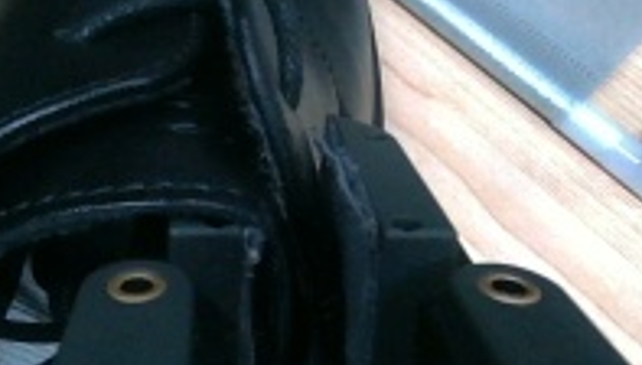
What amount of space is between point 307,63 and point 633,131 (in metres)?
0.149

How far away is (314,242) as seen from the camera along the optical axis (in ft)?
0.307

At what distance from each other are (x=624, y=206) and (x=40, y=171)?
0.184 m

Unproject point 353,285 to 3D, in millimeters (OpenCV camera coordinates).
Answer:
(3, 12, 85)

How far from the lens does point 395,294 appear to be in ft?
0.266

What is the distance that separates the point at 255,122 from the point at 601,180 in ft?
0.525

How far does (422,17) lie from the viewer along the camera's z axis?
0.776 ft

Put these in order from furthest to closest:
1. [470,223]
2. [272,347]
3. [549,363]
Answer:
[470,223] → [272,347] → [549,363]

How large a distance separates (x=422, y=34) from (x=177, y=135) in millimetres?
158

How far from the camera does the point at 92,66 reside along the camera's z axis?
95mm

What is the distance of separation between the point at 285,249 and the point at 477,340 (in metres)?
0.027

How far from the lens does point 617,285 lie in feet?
0.691

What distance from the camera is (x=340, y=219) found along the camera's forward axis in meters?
0.091

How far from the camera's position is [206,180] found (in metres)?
0.086

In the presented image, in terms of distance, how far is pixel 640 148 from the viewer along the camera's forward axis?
0.222m

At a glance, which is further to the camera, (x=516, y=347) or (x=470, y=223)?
(x=470, y=223)

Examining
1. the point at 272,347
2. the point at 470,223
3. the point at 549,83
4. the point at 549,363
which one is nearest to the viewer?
the point at 549,363

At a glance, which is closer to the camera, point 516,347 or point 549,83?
point 516,347

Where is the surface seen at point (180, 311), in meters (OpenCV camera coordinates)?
(-0.014, 0.013, 0.069)

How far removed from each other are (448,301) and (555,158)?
162 millimetres

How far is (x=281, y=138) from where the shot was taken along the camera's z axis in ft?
0.308

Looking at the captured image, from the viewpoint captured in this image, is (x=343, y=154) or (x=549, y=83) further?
(x=549, y=83)

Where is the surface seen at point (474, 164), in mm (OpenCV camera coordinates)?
(44, -6, 217)
